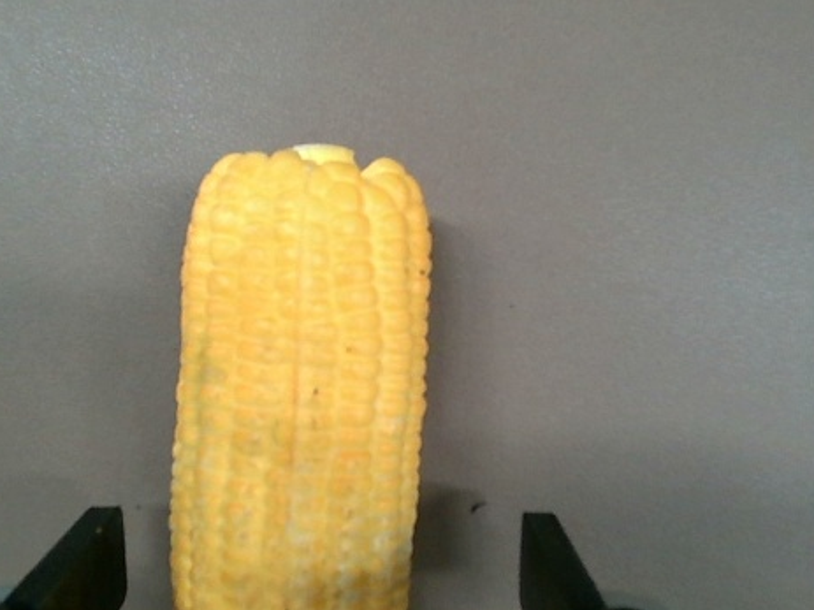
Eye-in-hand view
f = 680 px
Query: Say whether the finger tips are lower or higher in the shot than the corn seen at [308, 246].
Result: lower
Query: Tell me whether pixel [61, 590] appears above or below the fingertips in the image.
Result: below
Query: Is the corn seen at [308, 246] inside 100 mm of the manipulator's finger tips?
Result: yes
